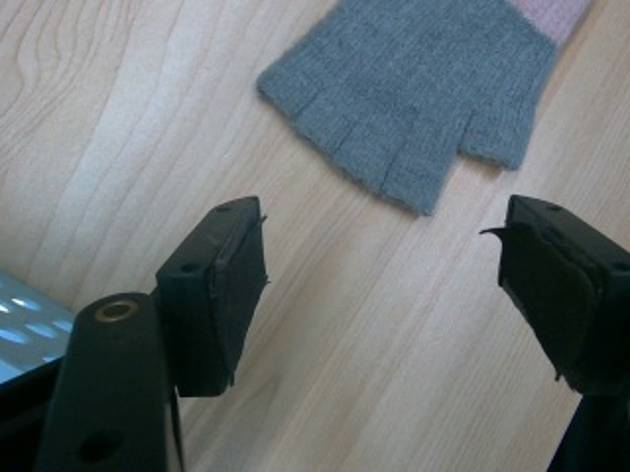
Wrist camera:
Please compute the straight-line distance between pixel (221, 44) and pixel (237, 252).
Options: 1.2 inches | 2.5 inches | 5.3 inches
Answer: 5.3 inches
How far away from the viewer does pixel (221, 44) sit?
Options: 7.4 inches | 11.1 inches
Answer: 7.4 inches
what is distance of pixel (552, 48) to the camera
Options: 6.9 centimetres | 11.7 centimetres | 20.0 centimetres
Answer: 20.0 centimetres
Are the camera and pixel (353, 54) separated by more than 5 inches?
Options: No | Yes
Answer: Yes
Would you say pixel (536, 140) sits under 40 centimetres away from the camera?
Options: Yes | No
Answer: Yes
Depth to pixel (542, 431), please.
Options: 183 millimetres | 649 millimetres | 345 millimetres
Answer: 183 millimetres
